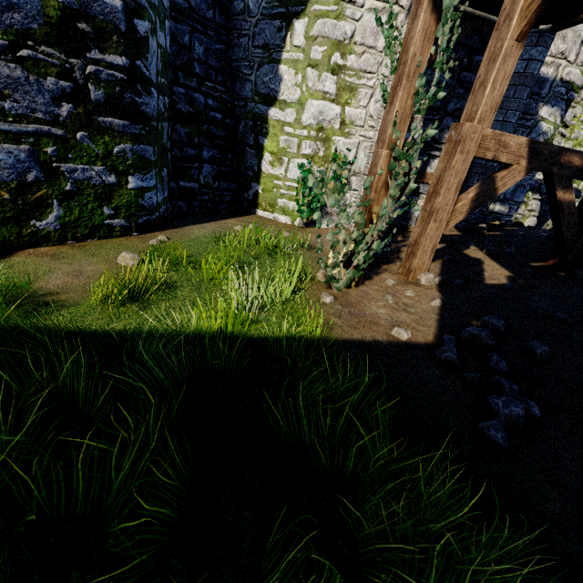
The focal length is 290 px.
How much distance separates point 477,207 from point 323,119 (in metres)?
4.07

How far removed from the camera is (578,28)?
22.7ft

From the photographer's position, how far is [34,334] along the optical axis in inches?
103

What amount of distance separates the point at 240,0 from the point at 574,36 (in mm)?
8037

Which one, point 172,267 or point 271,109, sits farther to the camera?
point 271,109

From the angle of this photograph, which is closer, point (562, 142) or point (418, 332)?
point (418, 332)

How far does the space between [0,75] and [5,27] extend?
477 mm

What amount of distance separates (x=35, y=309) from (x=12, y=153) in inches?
85.5

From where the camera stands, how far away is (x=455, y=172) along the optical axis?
4.54 meters

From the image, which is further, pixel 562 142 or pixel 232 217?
pixel 562 142

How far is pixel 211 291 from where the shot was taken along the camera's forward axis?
153 inches

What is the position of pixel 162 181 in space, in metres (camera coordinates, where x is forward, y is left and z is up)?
(6.08, 2.69, 2.29)

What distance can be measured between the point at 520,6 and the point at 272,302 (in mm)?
4967

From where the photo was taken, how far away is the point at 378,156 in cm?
409

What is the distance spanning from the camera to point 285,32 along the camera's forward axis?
6551mm

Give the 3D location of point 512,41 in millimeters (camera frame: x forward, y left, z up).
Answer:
(3900, -2956, 3346)

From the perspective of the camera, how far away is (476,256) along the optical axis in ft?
21.8

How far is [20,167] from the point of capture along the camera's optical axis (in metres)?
3.70

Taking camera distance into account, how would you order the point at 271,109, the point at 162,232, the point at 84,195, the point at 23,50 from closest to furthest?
the point at 23,50 → the point at 84,195 → the point at 162,232 → the point at 271,109

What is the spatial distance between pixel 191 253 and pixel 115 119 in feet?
7.25

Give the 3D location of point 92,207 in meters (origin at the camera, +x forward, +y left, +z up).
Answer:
(4.53, 3.09, 1.31)

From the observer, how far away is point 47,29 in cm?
344

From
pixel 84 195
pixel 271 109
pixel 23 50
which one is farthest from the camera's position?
pixel 271 109
